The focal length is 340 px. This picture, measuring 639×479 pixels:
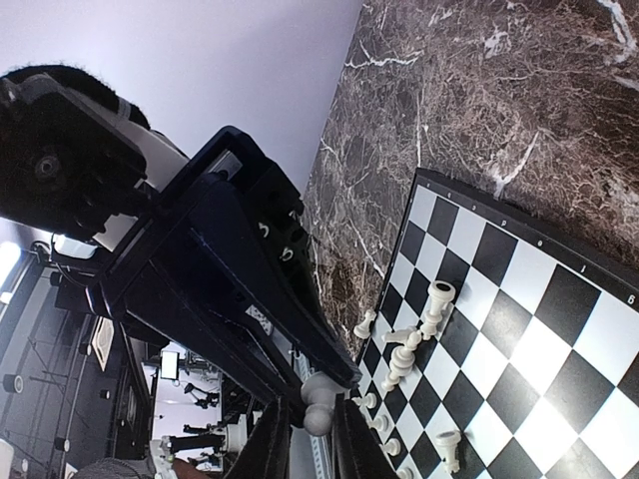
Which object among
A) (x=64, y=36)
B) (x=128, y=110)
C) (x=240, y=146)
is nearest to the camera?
(x=128, y=110)

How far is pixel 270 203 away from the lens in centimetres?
15.7

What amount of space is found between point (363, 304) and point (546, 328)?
10.51 inches

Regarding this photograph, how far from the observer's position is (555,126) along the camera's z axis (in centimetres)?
16.4

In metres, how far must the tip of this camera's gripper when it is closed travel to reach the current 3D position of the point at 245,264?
0.051

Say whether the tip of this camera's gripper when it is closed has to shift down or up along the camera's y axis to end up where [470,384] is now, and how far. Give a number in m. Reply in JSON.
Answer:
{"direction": "down", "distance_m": 0.042}

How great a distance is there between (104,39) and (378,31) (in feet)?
1.714

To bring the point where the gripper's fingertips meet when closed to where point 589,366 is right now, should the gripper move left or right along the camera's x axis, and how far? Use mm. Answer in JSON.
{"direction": "right", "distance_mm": 130}

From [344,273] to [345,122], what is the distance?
0.818 feet

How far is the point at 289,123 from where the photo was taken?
70.2 cm

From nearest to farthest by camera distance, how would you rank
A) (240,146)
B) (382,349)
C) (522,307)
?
(240,146) < (522,307) < (382,349)

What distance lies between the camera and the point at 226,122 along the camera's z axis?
67.9cm

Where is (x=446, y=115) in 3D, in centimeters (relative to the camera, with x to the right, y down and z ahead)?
(12.3, -11.3, 27.8)

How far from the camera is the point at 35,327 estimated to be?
122.64 inches

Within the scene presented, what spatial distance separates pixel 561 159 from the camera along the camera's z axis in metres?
0.161

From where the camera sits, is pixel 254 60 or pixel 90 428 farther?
pixel 90 428

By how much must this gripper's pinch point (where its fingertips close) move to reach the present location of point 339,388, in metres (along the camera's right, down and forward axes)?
(0.009, -0.005, 0.007)

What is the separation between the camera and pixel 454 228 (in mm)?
234

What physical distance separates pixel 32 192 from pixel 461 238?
0.238 meters

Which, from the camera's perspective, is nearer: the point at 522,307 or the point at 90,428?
the point at 522,307

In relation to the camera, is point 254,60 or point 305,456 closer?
point 305,456

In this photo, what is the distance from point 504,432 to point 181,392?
4046 mm

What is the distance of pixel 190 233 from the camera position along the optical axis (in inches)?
4.63

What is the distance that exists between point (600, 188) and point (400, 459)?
25.4cm

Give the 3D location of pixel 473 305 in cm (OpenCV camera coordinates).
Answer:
(10.7, 4.3, 20.4)

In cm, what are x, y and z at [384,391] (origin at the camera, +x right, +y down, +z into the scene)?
(7.0, 14.3, 29.7)

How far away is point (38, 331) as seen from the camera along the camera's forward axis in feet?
10.219
